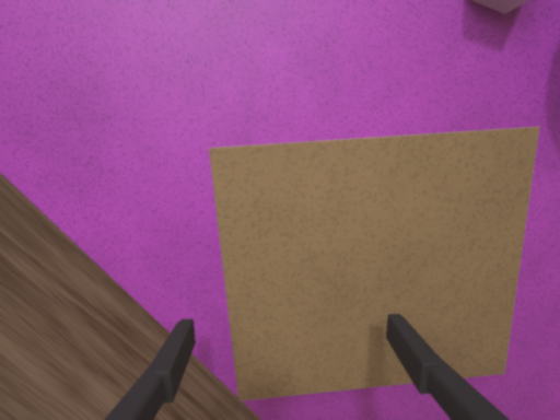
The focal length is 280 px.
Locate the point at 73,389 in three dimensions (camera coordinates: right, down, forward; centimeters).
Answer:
(-24.1, 21.1, 32.8)

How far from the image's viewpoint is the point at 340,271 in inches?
6.61

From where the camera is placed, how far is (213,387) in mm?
522

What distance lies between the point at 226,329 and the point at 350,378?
0.090 meters

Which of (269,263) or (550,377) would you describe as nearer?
(269,263)

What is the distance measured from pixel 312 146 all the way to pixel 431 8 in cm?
10.8

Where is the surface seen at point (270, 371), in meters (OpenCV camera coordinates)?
(-0.006, 0.104, 0.181)

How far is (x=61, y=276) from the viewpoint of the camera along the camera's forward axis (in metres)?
0.412

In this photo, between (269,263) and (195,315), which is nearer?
(269,263)

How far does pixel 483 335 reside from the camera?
18.4 cm

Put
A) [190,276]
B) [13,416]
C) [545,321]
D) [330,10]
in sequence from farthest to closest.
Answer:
[13,416] > [545,321] > [190,276] > [330,10]

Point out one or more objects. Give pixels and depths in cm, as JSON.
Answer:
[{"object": "box", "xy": [370, 254], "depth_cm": 16.6}]

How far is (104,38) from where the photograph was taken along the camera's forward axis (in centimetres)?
15.5

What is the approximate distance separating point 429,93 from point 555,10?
3.34 inches

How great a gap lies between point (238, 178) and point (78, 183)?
10.3 centimetres

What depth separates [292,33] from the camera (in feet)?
0.525

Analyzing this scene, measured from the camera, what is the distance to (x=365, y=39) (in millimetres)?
163

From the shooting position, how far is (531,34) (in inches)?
6.60
